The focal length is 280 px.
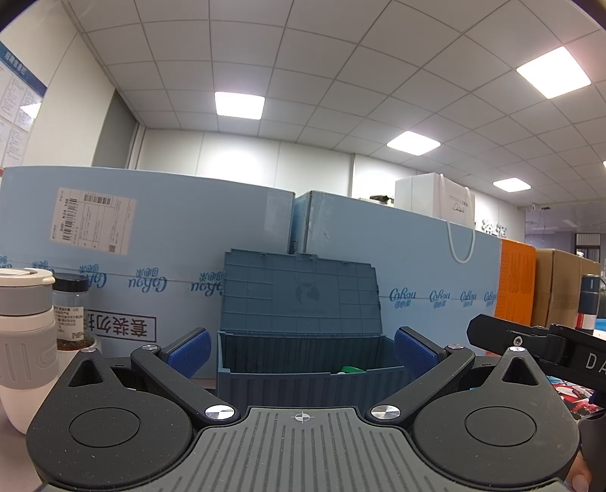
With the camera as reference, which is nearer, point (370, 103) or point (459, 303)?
point (459, 303)

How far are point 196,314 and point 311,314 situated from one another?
0.150 meters

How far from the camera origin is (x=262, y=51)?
75.18 inches

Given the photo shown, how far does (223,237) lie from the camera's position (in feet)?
1.154

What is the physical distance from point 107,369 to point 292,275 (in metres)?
0.274

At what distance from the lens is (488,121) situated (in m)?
2.358

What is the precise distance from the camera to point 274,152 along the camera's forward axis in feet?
12.895

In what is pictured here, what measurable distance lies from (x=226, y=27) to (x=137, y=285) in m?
2.274

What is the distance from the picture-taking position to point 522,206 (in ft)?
15.930

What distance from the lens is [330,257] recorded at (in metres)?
0.375

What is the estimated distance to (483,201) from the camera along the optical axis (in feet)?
15.532

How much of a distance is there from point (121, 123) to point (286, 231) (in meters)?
3.700

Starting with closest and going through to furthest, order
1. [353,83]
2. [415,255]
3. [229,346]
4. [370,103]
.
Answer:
1. [229,346]
2. [415,255]
3. [353,83]
4. [370,103]

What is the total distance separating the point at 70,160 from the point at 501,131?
4.555m

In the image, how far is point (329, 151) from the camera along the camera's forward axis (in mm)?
4124

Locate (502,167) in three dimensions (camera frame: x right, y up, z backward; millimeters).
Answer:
(3044, 1456, -3393)

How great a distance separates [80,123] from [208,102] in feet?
5.091

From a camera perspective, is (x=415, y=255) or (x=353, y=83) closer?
(x=415, y=255)

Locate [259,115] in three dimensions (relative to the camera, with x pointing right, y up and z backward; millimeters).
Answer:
(-557, 1827, -3168)

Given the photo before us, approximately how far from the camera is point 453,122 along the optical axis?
2.622 meters

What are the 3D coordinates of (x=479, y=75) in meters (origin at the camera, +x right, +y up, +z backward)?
(1.509, 1.598, -1.684)

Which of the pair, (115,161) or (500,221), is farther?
(500,221)

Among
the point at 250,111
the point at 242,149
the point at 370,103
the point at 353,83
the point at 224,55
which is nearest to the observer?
the point at 224,55
